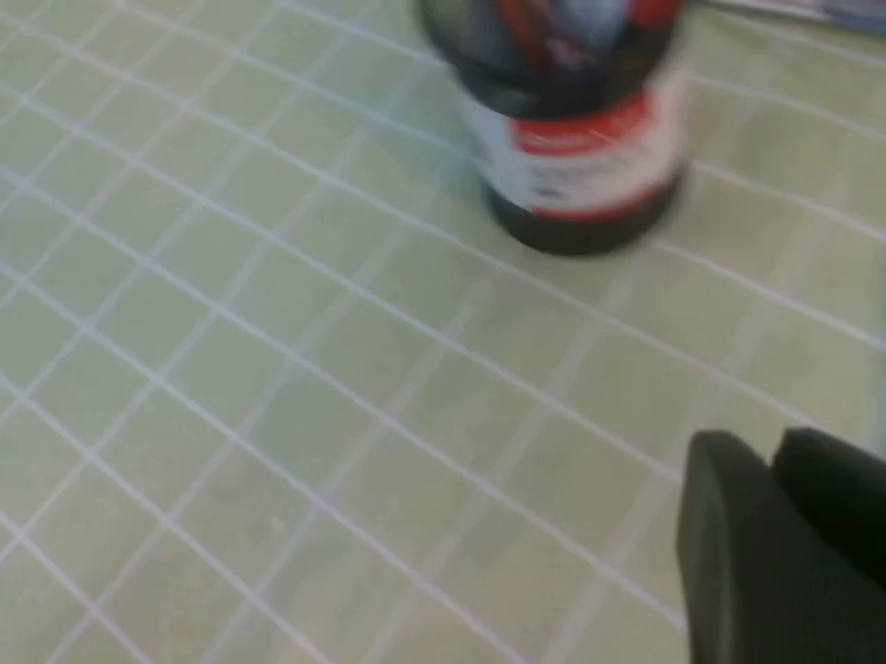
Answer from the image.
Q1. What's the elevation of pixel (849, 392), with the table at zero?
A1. 0.0 centimetres

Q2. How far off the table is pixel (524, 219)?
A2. 1.7 centimetres

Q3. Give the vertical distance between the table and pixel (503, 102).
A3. 8.6 centimetres

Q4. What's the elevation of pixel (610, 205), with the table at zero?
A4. 2.8 centimetres

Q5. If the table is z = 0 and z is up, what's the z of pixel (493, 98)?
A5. 8.7 centimetres

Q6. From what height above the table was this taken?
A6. 28.8 centimetres

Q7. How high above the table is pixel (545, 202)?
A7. 3.1 centimetres

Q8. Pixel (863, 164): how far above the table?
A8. 0.0 centimetres

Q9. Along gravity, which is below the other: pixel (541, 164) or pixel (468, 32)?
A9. pixel (541, 164)

